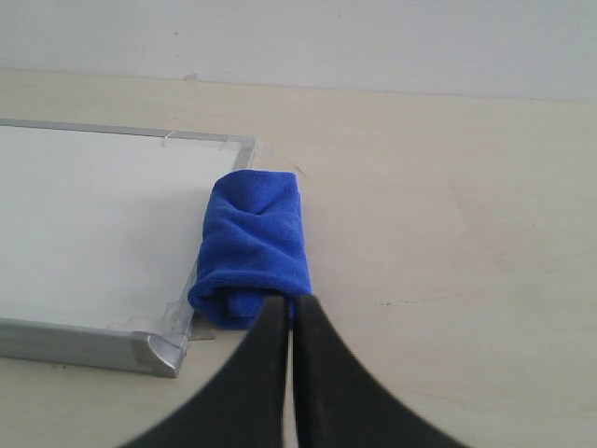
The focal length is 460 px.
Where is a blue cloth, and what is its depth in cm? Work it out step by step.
Pixel: (252, 252)
Edge pixels: (200, 249), (303, 249)
Size in the image = 303 - 200 = 103 px
Physical size ≈ 7.3 cm
Distance = focal length * physical size / size in the image = 460 * 7.3 / 103 = 32.6 cm
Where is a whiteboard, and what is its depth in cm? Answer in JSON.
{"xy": [103, 204], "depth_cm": 43.2}
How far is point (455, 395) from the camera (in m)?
0.28
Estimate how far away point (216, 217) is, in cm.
33.8
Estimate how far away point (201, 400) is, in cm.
7.1
